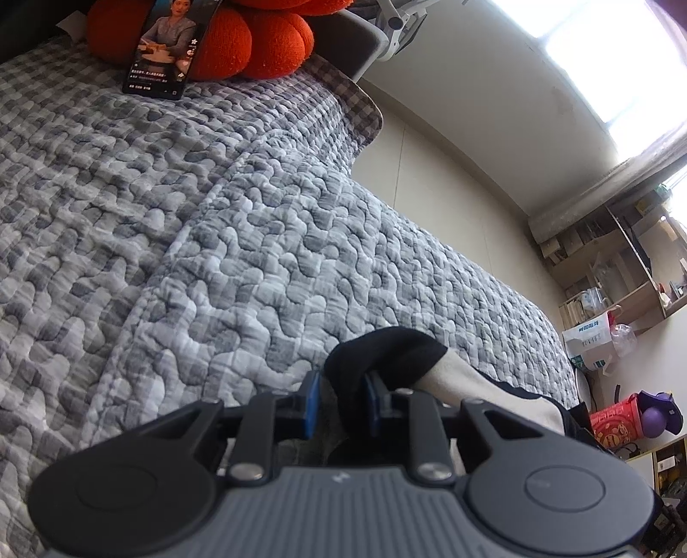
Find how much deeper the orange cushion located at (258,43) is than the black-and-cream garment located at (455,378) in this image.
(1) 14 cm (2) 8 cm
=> (1)
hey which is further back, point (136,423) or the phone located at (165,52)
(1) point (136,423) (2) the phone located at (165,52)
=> (2)
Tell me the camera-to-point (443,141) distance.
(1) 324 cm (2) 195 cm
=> (2)
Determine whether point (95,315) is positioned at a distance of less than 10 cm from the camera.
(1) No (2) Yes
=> (1)
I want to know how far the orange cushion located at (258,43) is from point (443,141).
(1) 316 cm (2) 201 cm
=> (2)
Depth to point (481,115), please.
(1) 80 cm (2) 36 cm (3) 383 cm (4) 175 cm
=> (4)
